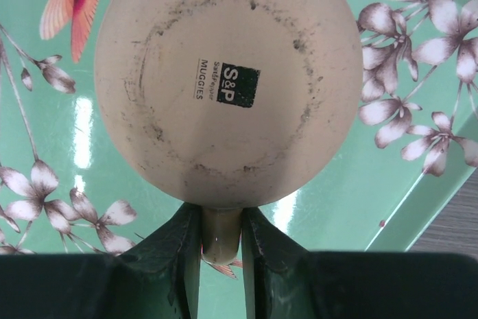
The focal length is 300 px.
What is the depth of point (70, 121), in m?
0.174
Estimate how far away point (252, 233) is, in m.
0.099
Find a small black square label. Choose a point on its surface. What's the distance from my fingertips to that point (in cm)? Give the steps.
Where the fingertips would meet: pixel (222, 204), depth ≈ 14.9 cm
Small black square label: pixel (239, 77), depth ≈ 8.8 cm
Forward = object depth − fingertip depth = 8.8 − 14.9 = -6.1 cm
Right of the fingertips ≈ 0.6 cm
Down from the fingertips ≈ -4.5 cm
Straight-line distance = √(forward² + right² + down²) = √((-6.1)² + 0.6² + (-4.5)²) = 7.6 cm
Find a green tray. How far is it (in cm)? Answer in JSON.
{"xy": [31, 158], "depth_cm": 18.2}
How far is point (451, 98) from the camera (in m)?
0.171
